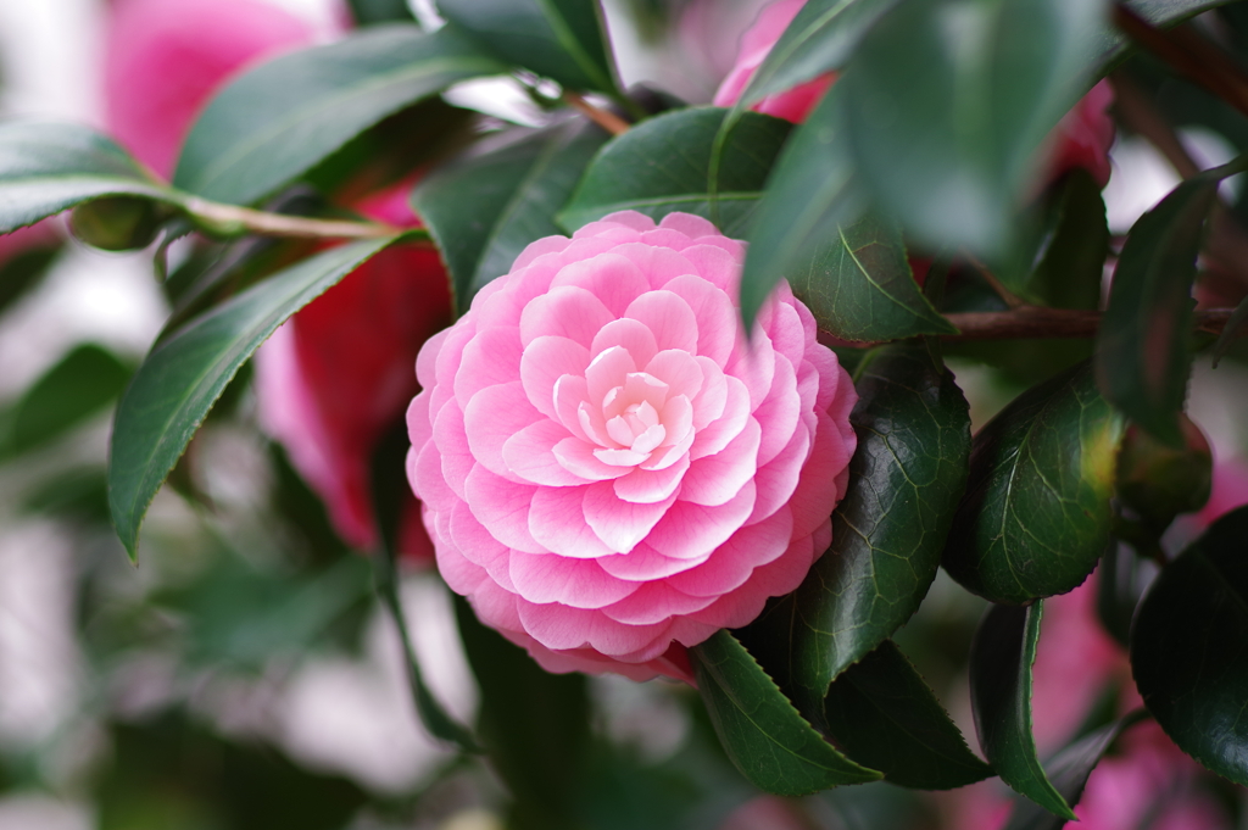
* **depth at the glossy dark green leaf at (876, 525):** 197 millimetres
* **width across the brown branch at (1049, 324):** 5 millimetres
* **required jaw opening for the layered petal rosette:** 84 millimetres
* **the green bud at (1164, 474) camera depth:** 226 millimetres
